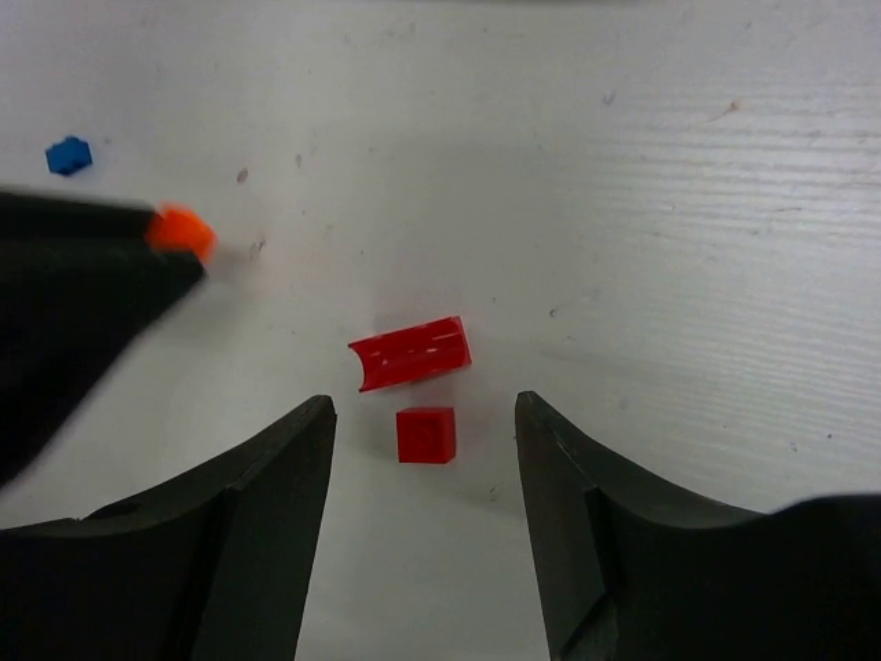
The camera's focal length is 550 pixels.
Operator: If the small red lego located at 427,430 were pulled directly toward the stray blue brick located at 69,157, would it move to the left or right in the image?
Robot: left
Operator: Which way, left or right, is the correct direction to pan the camera to centre the stray blue brick located at 69,157?
Robot: left
